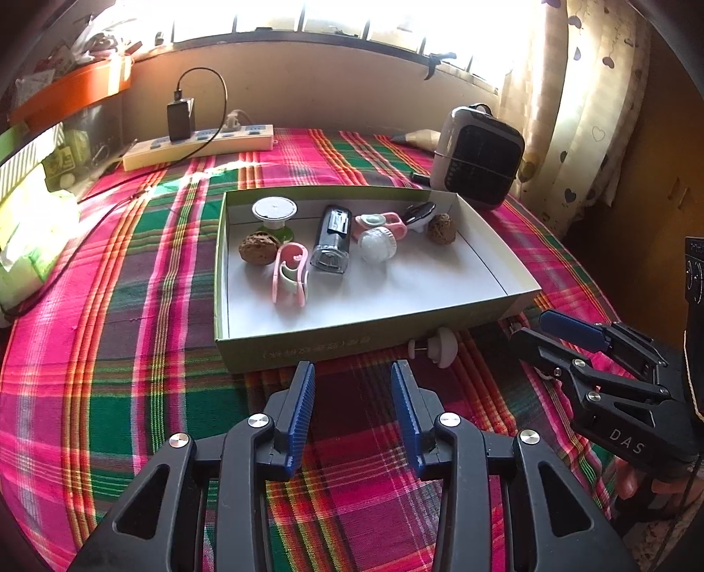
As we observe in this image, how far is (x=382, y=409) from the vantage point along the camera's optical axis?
0.476 ft

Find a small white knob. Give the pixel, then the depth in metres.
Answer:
(442, 348), 0.153 metres

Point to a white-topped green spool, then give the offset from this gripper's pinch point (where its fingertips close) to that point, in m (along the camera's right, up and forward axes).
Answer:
[273,210], offset (-0.059, 0.101, 0.060)

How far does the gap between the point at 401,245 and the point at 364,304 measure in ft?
0.279

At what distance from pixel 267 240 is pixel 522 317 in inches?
8.94

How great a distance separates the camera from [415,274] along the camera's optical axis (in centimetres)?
22.3

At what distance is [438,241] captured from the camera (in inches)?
10.04

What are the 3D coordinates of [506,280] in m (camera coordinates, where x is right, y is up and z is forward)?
(0.147, 0.018, 0.229)

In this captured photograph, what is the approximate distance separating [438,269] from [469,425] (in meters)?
0.177

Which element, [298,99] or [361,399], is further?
[298,99]

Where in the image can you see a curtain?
[584,110]

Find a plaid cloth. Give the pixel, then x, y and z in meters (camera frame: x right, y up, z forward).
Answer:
[132,352], at (-0.143, -0.035, 0.131)

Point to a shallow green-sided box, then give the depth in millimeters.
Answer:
(307, 348), 137 millimeters

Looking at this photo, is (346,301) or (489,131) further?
(489,131)

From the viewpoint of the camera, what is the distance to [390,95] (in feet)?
1.605

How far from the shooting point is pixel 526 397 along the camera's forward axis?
6.42 inches

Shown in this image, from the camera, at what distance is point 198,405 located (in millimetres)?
124

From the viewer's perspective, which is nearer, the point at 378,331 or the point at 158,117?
the point at 378,331

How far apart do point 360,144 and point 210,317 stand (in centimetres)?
42.4

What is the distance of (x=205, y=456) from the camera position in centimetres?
6.3

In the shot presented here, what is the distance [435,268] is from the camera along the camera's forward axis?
0.762 ft

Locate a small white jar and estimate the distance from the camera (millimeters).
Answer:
(376,244), 206 millimeters

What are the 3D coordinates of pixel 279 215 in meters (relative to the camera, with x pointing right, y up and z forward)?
(-0.053, 0.062, 0.188)
